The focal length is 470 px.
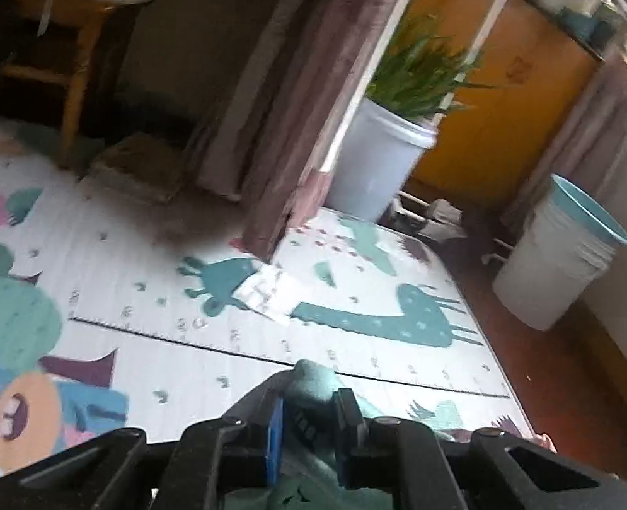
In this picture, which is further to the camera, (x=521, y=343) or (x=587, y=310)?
(x=587, y=310)

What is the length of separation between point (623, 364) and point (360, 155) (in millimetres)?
1191

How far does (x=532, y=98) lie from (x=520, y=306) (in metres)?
0.806

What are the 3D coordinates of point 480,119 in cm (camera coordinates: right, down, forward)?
(61.9, -51.3, 163.3)

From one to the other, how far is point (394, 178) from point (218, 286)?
726 mm

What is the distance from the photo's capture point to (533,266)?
4.657ft

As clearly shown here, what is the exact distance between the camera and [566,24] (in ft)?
4.733

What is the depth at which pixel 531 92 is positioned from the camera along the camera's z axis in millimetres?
1594

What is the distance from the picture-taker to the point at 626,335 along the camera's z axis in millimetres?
1425

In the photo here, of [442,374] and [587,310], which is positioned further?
[587,310]

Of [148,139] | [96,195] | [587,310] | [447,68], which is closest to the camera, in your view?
[96,195]

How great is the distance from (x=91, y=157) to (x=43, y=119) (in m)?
0.235

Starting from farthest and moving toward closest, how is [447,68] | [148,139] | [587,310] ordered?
[587,310] → [447,68] → [148,139]

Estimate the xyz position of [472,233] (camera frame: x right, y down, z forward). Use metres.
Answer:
(0.579, -0.084, 1.649)

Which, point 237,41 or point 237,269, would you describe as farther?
point 237,41

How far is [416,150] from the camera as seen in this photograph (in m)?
1.365

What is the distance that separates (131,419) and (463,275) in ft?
3.959

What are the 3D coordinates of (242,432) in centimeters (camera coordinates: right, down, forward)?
(-1.5, 3.8, 9.5)

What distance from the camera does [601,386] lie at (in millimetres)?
1345

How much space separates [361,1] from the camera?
0.705 metres

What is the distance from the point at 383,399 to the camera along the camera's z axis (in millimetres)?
866

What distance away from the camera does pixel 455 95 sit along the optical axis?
157.0 cm

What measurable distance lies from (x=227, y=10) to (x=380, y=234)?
819 millimetres
